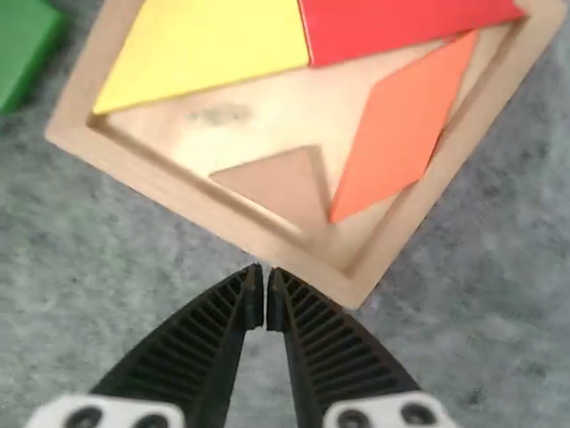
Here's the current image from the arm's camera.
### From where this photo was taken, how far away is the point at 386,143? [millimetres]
145mm

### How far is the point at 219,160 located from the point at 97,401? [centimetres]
8.9cm

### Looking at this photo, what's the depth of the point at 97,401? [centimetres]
7.3cm

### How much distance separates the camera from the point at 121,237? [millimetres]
149mm

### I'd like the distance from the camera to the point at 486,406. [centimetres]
18.1cm

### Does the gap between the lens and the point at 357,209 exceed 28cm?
no

